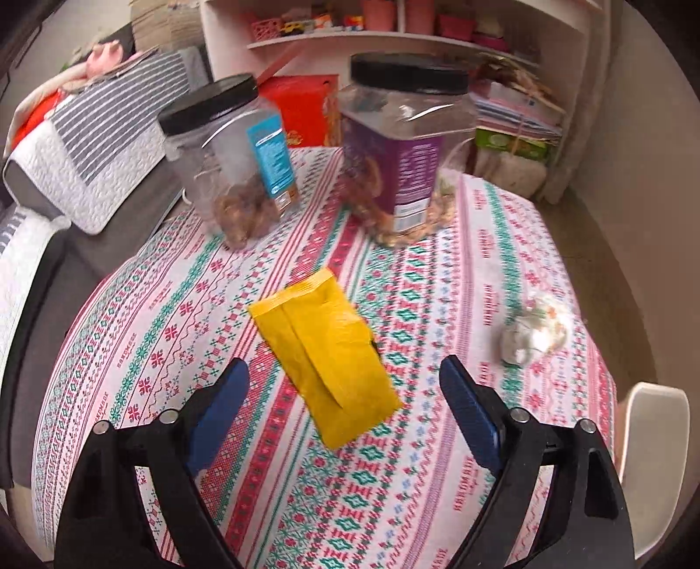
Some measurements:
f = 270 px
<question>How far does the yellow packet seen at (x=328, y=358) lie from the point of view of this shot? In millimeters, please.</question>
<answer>171 millimeters.</answer>
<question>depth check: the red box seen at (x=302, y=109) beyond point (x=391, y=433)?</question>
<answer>Yes.</answer>
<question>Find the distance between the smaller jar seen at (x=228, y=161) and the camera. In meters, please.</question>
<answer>0.187 meters.</answer>
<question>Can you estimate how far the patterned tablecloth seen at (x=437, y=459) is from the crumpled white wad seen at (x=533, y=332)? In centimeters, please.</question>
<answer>10.8 centimeters.</answer>
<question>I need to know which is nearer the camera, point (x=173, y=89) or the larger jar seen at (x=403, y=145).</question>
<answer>The larger jar seen at (x=403, y=145).</answer>
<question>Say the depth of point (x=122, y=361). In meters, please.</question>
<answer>0.192 meters.</answer>
